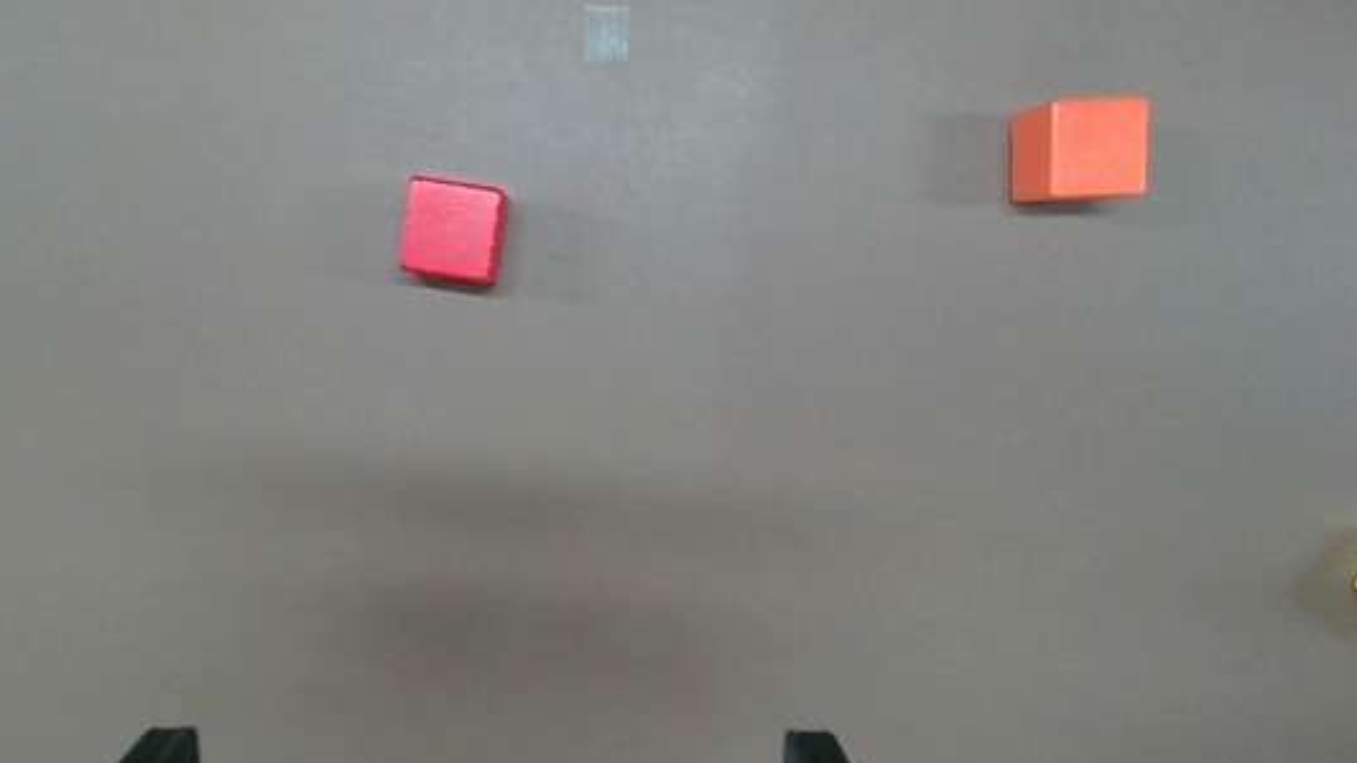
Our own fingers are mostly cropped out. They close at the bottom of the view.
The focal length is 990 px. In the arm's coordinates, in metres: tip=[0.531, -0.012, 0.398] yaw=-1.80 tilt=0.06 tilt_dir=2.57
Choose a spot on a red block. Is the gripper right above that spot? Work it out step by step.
Red block: at (455, 220)
Spot straight below the gripper: (553, 386)
Gap right in the image ≈ -0.048 m
Gap up in the image ≈ 0.094 m
Image right, in the arm's axes = (cos(yaw), sin(yaw)) = (cos(-1.80), sin(-1.80)) = (-0.227, -0.974)
Image up, in the arm's axes = (-sin(yaw), cos(yaw)) = (0.974, -0.227)
Move = gap right · image right + gap up · image up = -0.048 · (-0.227, -0.974) + 0.094 · (0.974, -0.227) = (0.102, 0.025) m
New position = tip + move = (0.531, -0.012) + (0.102, 0.025) = (0.633, 0.013) m
Distance to move = √(0.102² + 0.025²) = 0.105 m
Lined up (within 0.02 m)? 0.105 ≥ 0.02, so no
